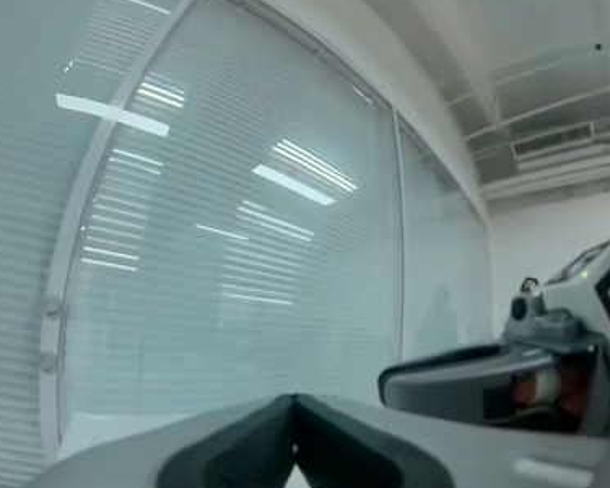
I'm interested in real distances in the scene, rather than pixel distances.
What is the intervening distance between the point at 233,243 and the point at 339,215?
43.5 cm

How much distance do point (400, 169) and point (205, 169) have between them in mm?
1104

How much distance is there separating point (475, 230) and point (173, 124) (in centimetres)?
283.2

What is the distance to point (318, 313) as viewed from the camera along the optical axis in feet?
2.39

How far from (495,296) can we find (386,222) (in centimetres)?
270.2

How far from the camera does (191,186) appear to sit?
1.777 ft

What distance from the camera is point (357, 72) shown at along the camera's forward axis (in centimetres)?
124.4

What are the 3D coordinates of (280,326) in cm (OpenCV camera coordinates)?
(-6.4, 22.1, 63.0)

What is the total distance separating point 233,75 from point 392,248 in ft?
3.05

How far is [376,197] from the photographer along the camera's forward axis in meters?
1.09

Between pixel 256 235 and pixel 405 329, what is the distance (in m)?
0.87

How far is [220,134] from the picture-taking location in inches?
24.60

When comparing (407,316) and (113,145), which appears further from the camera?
(407,316)

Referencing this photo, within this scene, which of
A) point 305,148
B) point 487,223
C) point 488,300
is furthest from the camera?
point 487,223

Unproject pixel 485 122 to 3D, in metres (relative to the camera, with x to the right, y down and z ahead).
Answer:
(2.262, -1.560, 2.651)

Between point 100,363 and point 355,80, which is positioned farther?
point 355,80

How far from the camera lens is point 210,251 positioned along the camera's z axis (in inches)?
21.40

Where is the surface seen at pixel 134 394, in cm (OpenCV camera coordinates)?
(-33.3, 29.0, 35.7)

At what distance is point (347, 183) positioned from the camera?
0.96 metres

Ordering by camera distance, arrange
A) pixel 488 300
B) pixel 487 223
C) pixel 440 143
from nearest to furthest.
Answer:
pixel 440 143 < pixel 488 300 < pixel 487 223

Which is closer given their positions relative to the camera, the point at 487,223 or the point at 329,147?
the point at 329,147

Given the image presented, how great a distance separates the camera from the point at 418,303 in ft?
3.99

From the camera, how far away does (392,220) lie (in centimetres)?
115.8
